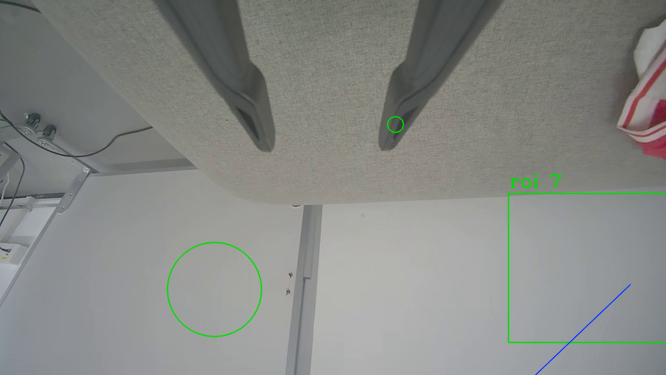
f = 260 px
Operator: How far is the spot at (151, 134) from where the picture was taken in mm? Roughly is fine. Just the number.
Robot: 910
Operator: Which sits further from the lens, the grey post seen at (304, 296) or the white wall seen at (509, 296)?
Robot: grey post
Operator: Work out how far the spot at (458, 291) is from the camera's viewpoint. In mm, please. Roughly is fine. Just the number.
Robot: 490
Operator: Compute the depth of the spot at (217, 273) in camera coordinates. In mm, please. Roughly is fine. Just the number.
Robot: 671
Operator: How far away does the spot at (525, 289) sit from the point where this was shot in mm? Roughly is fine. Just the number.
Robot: 464
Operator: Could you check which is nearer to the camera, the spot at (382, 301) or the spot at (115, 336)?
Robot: spot at (382, 301)
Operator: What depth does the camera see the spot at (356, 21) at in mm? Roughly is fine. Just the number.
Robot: 188
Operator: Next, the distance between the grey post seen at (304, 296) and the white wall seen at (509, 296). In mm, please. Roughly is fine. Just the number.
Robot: 416
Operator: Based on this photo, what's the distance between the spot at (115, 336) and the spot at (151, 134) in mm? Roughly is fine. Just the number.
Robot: 645
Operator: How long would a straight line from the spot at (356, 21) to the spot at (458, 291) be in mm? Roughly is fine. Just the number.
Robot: 496
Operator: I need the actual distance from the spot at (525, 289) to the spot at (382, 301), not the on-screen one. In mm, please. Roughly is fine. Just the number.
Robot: 266
